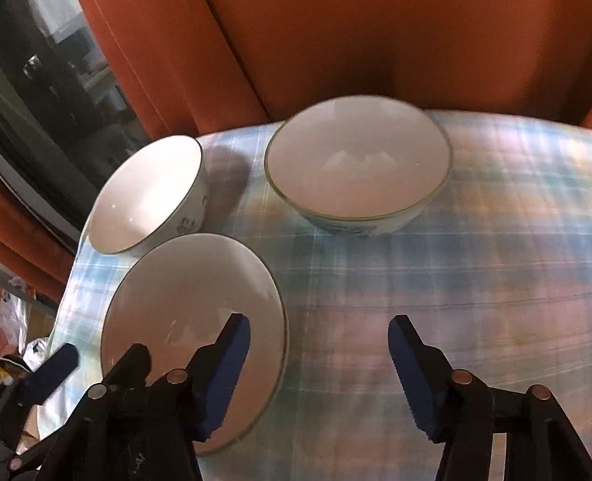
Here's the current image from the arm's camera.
farther from viewpoint the spot at pixel (308, 165) vs the spot at pixel (223, 195)	The spot at pixel (223, 195)
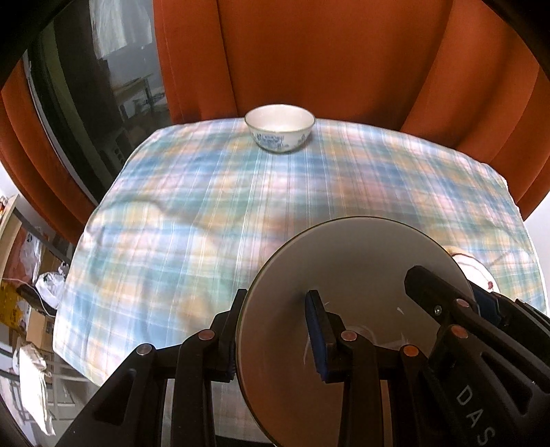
farther from viewpoint the spot at pixel (449, 155) vs the spot at pixel (332, 287)	The spot at pixel (449, 155)
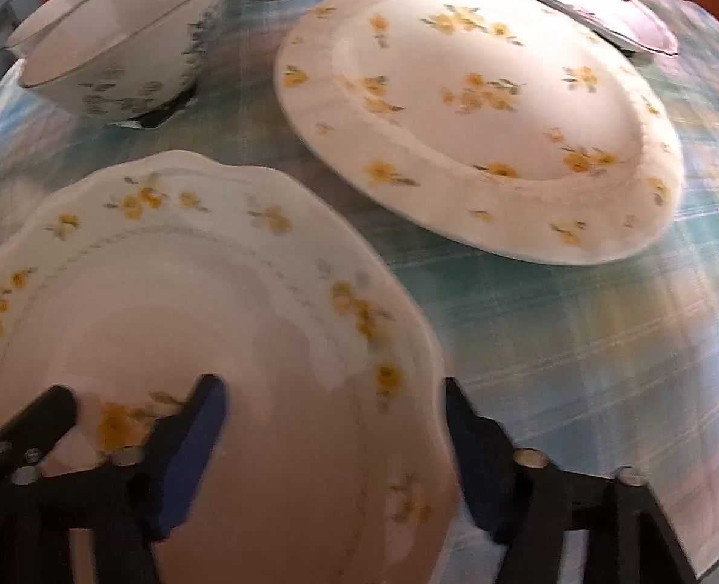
farther from viewpoint the spot at pixel (605, 355) vs the spot at pixel (543, 131)	The spot at pixel (543, 131)
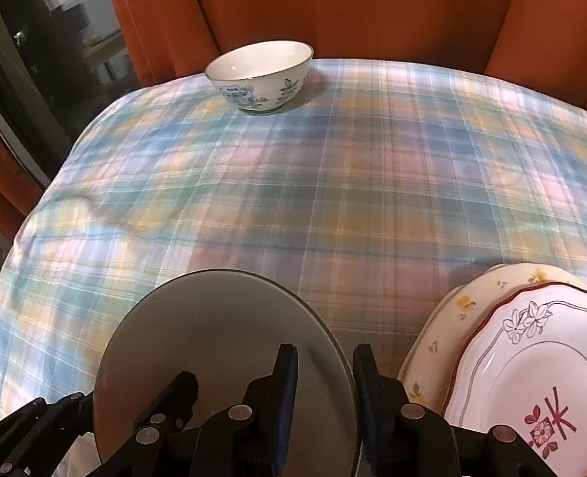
farther from viewpoint the spot at pixel (301, 148) vs the spot at pixel (384, 421)	The spot at pixel (301, 148)
